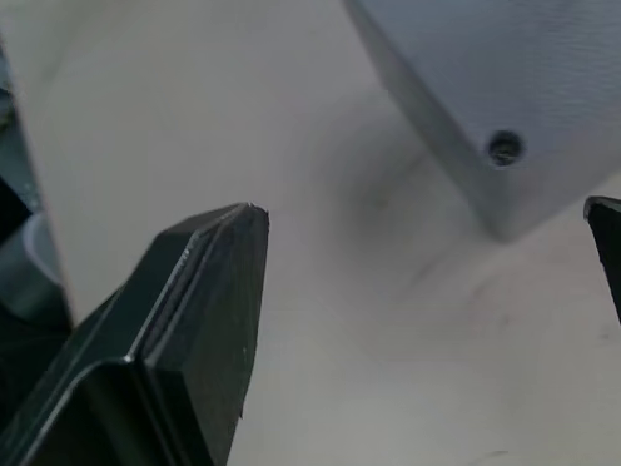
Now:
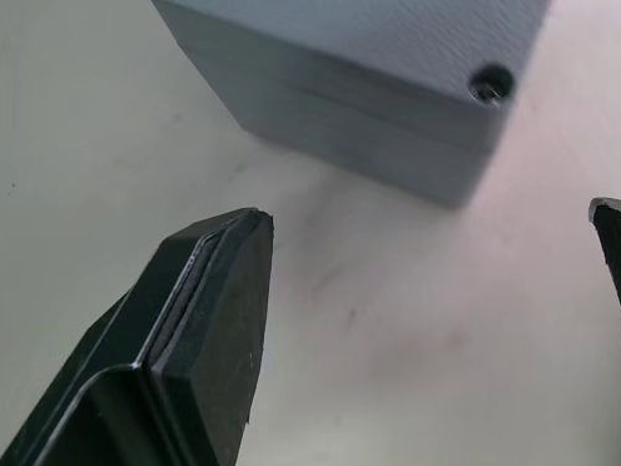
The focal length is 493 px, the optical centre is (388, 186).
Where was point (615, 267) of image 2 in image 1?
on the gripper
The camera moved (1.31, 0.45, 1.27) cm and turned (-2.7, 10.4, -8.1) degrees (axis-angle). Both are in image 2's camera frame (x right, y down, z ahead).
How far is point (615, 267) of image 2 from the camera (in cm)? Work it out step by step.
In image 1: it moves with the camera, so can't triangulate
Estimated depth ≈ 9.5 cm
